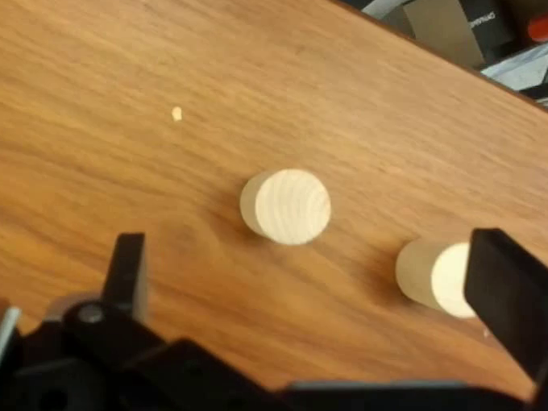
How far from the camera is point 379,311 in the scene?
27.4 centimetres

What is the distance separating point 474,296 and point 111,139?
6.03 inches

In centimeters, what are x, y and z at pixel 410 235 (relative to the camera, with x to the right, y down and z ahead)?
(6.1, 1.4, 27.6)

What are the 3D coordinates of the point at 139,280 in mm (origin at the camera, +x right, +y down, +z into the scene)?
(-31, 17, 133)

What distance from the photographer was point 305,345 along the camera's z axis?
26.7 cm

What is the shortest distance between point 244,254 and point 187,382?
0.171 meters

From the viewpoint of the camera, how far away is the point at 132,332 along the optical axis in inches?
4.19

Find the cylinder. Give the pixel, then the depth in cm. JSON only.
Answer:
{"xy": [291, 207], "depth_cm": 23.7}

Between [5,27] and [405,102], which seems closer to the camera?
[5,27]

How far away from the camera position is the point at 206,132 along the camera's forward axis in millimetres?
253

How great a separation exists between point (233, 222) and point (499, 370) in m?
0.142

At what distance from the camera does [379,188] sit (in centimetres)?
27.2

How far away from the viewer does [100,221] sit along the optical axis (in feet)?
0.797

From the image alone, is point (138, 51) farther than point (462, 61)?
No

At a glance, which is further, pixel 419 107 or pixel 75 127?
pixel 419 107

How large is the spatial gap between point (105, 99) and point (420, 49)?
14.3 cm

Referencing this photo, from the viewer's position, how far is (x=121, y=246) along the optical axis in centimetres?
14.2

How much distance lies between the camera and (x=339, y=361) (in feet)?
0.888
